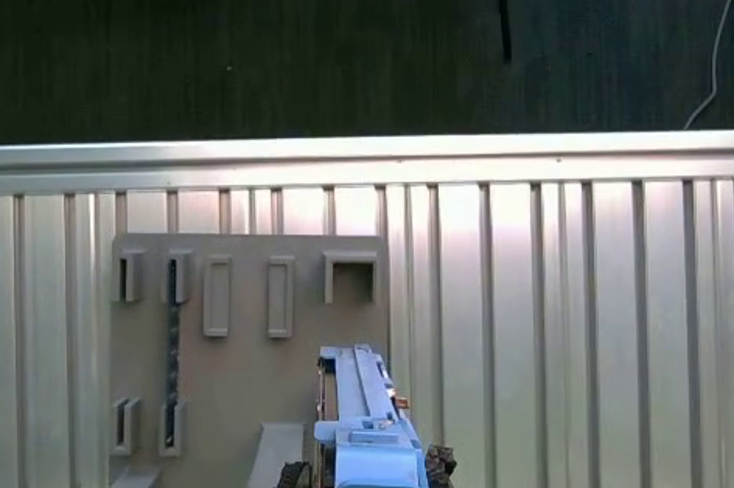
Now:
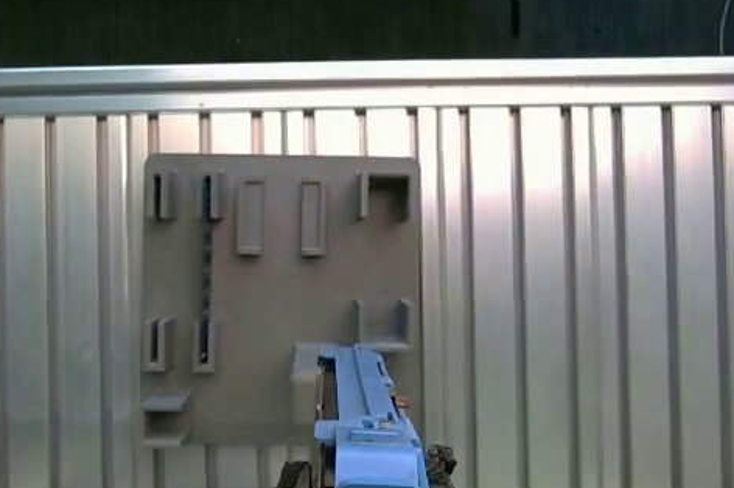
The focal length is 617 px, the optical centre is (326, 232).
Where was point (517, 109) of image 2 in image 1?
[486, 185]
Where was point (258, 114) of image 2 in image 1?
[226, 191]
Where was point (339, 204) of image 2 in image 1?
[306, 285]
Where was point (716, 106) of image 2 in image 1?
[687, 181]
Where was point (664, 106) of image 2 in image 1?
[635, 181]
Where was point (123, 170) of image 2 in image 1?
[91, 248]
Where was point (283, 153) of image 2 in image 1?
[251, 232]
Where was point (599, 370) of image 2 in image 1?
[569, 447]
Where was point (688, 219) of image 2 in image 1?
[659, 296]
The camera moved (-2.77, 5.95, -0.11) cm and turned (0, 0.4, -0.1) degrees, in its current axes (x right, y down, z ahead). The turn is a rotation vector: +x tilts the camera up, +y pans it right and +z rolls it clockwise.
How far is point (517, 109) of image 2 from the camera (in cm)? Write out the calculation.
Same point in image 1: (486, 185)
Lens distortion: small
Without the rotation = (486, 185) rotated by (0, -0.4, 0.1) degrees = (481, 185)
Parallax in y = 185 - 109 = 76 px
Pixels from centre = 185 - 232 = -47 px
Depth = (focal length * move down - pixels from centre * move ahead) / parallax = (617 * 5.95 - (-47) * (-0.11)) / 76 = (3671.15 - 5.17) / 76 = 3665.98 / 76 = 48.2 cm
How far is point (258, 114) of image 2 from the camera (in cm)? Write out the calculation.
Same point in image 1: (226, 191)
Lens distortion: small
Without the rotation = (226, 191) rotated by (0, -0.4, 0.1) degrees = (222, 191)
Parallax in y = 191 - 114 = 77 px
Pixels from centre = 191 - 232 = -41 px
Depth = (focal length * move down - pixels from centre * move ahead) / parallax = (617 * 5.95 - (-41) * (-0.11)) / 77 = (3671.15 - 4.51) / 77 = 3666.64 / 77 = 47.6 cm
